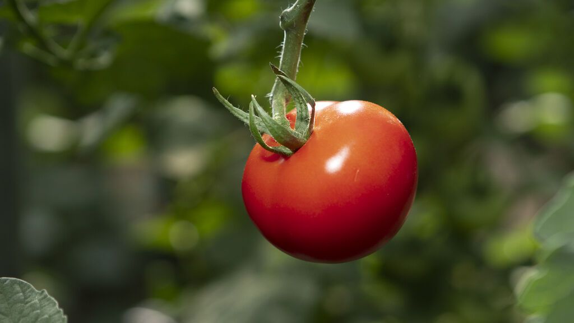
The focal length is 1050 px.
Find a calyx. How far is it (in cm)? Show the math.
Location: (279, 120)
Edge pixels: (215, 96), (313, 124)
Span in pixels = √((313 − 215)² + (124 − 96)²) = 102 px
Real span ≈ 3.9 cm
Distance from the camera = focal length × real span ÷ span in pixels = 1050 × 3.9 ÷ 102 = 40.1 cm
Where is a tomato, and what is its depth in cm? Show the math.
Location: (334, 185)
Edge pixels: (260, 230), (410, 138)
Span in pixels = √((410 − 260)² + (230 − 138)²) = 176 px
Real span ≈ 6.7 cm
Distance from the camera = focal length × real span ÷ span in pixels = 1050 × 6.7 ÷ 176 = 40.0 cm
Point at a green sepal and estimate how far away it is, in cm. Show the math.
Location: (300, 103)
Edge pixels: (272, 64), (311, 132)
Span in pixels = √((311 − 272)² + (132 − 64)²) = 78 px
Real span ≈ 3.0 cm
Distance from the camera = focal length × real span ÷ span in pixels = 1050 × 3.0 ÷ 78 = 40.4 cm
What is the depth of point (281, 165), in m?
0.405
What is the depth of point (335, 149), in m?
0.397
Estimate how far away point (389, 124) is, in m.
0.404
